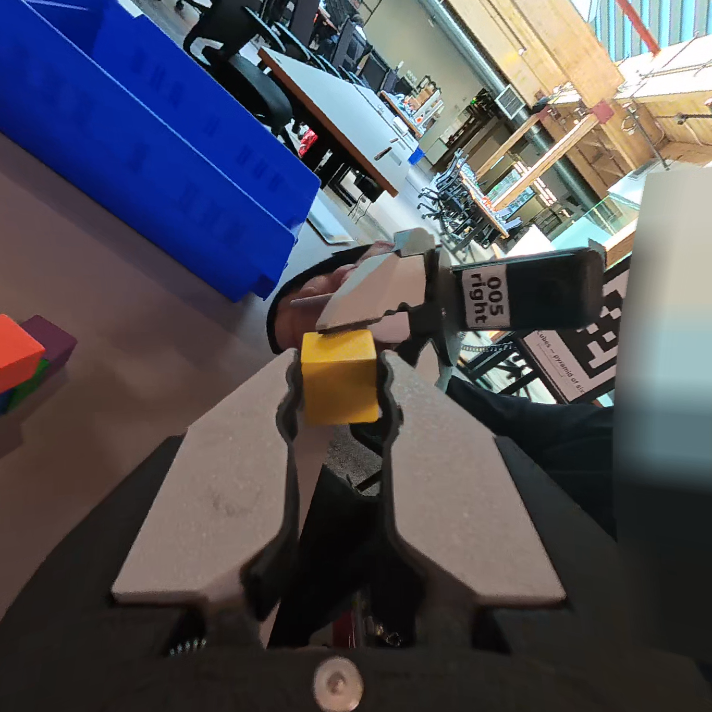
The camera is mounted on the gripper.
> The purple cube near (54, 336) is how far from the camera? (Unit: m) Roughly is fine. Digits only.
0.24
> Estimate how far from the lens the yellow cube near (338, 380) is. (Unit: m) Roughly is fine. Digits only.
0.14
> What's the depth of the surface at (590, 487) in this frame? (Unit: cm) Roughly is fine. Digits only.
38
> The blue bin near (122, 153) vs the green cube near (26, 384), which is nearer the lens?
green cube
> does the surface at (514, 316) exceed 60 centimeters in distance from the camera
No.
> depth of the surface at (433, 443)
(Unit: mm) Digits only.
91
